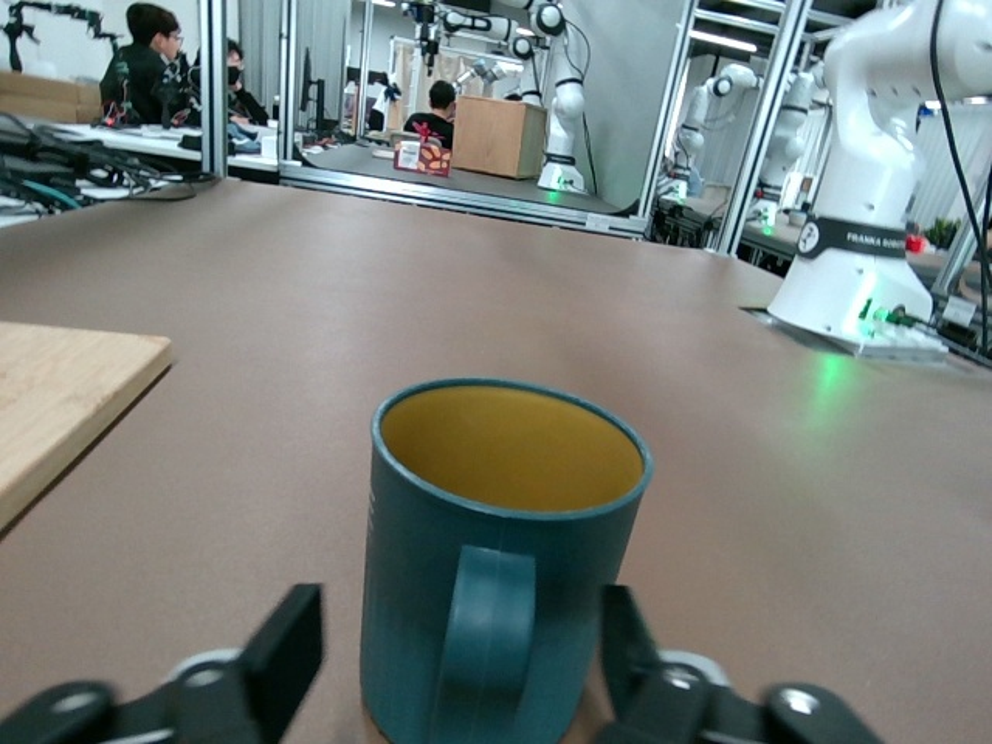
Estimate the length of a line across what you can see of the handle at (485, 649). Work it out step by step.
Physical size ~ 1.8 cm
Edge pixels: (444, 643), (529, 657)
Size in the image = sqrt((529 - 444)**2 + (657 - 643)**2) = 86 px
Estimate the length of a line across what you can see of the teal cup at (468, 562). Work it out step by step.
Physical size ~ 6.9 cm
Edge pixels: (367, 557), (617, 570)
Size in the image = sqrt((617 - 367)**2 + (570 - 557)**2) = 250 px
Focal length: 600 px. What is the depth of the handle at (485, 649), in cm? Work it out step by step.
Depth = focal length * physical size / size in the image = 600 * 1.8 / 86 = 12.6 cm
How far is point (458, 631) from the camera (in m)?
0.13
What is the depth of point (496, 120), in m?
2.57
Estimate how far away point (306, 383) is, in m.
0.41
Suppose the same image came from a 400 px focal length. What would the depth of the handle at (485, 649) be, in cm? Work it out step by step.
Depth = focal length * physical size / size in the image = 400 * 1.8 / 86 = 8.4 cm
